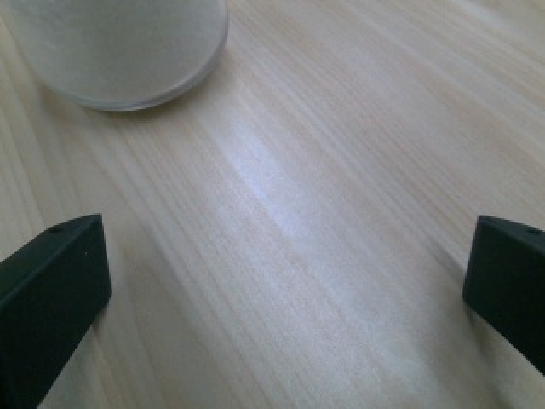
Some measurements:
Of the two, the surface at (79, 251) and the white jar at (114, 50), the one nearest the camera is the surface at (79, 251).
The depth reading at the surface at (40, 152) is 16 cm.
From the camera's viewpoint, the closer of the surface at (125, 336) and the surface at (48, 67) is the surface at (125, 336).
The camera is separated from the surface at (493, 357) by 13 cm.
